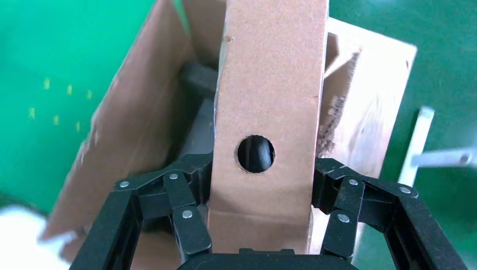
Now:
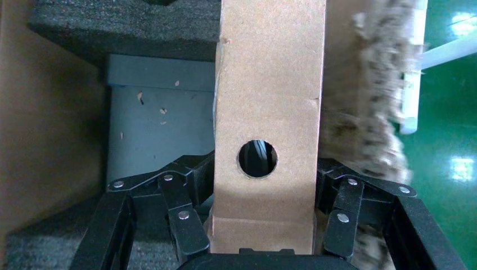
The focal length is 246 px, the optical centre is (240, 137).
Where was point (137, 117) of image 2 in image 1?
[208, 129]
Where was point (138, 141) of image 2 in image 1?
[203, 143]
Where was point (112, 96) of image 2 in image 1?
[198, 112]
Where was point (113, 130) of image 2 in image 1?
[191, 132]
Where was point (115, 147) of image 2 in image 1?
[188, 142]
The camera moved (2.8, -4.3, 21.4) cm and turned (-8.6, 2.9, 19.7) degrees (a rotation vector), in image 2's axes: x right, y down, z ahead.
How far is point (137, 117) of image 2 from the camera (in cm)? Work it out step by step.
In image 1: (208, 129)
Lens distortion: small
With the camera's turn undone = (208, 129) rotated by (8.6, -2.9, -19.7) degrees = (188, 106)
Disparity in x = 188 - 137 = 51 px
Pixels from centre = 188 - 240 = -52 px
Depth = (focal length × move right - pixels from centre × move ahead) / disparity = (246 × 2.8 - (-52) × 21.4) / 51 = (688.8 - (-1112.8)) / 51 = 1801.6 / 51 = 35.3 cm
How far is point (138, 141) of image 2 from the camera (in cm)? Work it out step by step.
In image 1: (203, 143)
Lens distortion: small
With the camera's turn undone = (203, 143) rotated by (8.6, -2.9, -19.7) degrees = (188, 121)
Disparity in x = 188 - 138 = 50 px
Pixels from centre = 188 - 240 = -52 px
Depth = (focal length × move right - pixels from centre × move ahead) / disparity = (246 × 2.8 - (-52) × 21.4) / 50 = (688.8 - (-1112.8)) / 50 = 1801.6 / 50 = 36.0 cm
